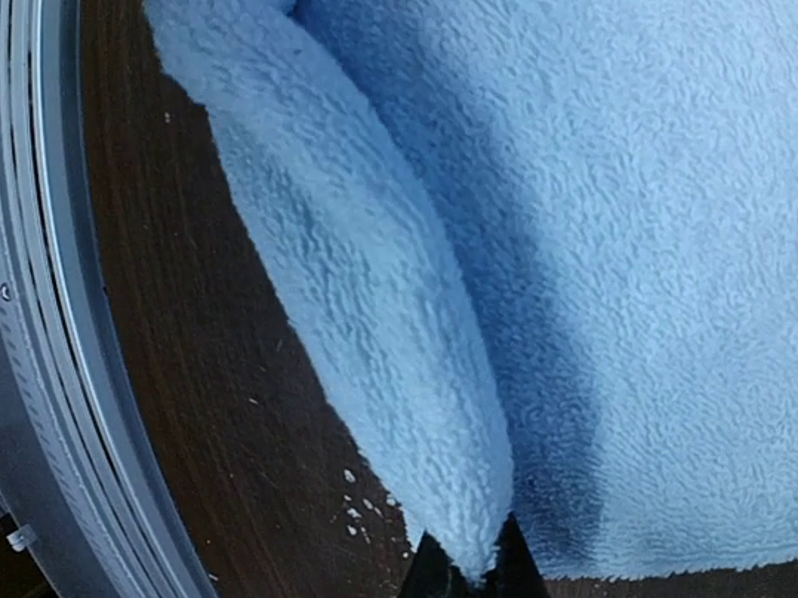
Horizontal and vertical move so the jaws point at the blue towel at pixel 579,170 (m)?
0.016 meters to the right / 0.069 meters up
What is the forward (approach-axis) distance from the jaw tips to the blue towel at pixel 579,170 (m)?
0.013 meters
